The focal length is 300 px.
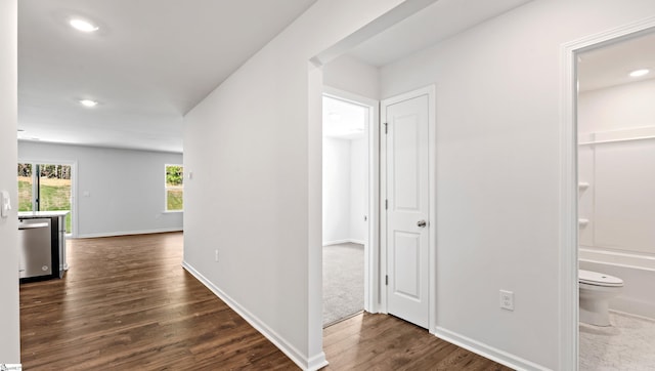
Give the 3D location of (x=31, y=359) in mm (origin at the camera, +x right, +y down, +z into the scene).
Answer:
(-2113, 1237, 2127)

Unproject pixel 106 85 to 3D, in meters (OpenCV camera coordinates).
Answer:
(-2.50, -1.13, 3.38)

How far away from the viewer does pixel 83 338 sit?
244 centimetres

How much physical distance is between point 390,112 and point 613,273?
9.71 feet

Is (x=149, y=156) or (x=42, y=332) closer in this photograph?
(x=42, y=332)

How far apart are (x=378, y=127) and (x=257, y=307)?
2.05 meters

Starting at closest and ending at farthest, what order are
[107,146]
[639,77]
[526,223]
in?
[526,223] < [639,77] < [107,146]

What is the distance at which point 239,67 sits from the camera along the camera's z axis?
9.66ft

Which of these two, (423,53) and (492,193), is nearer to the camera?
(492,193)

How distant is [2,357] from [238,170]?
2058 mm

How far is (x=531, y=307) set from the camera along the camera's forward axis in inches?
76.9

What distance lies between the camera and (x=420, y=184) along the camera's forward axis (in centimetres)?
266

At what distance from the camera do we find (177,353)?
2232 millimetres

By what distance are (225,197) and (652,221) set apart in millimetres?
4475

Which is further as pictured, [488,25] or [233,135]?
[233,135]

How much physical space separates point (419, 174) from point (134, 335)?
9.15 feet

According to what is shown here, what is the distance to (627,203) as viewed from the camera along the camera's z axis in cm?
323

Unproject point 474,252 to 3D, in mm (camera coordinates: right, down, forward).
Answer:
(1112, 507, 2258)

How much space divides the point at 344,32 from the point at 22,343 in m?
3.35

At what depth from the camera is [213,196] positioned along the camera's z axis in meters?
3.60

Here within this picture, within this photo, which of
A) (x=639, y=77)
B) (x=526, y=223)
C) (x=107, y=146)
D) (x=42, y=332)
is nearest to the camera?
(x=526, y=223)

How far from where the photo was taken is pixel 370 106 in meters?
2.96

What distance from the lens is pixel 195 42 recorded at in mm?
2457
